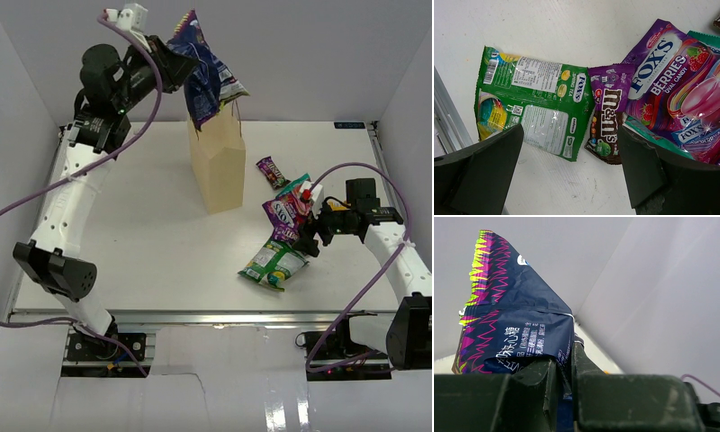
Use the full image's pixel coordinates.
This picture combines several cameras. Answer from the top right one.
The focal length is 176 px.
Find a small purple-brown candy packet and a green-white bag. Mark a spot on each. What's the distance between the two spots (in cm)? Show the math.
Small purple-brown candy packet: at (608, 121), depth ≈ 22.5 cm
Green-white bag: at (537, 103), depth ≈ 22.7 cm
Offset across the image ≈ 9.5 cm
Depth offset = 22.7 − 22.5 = 0.2 cm
Total distance = √(offset across the image² + depth offset²) = √(9.5² + 0.2²) = 9.5 cm
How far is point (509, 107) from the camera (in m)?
0.222
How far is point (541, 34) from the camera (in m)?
0.262
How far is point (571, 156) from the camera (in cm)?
23.6
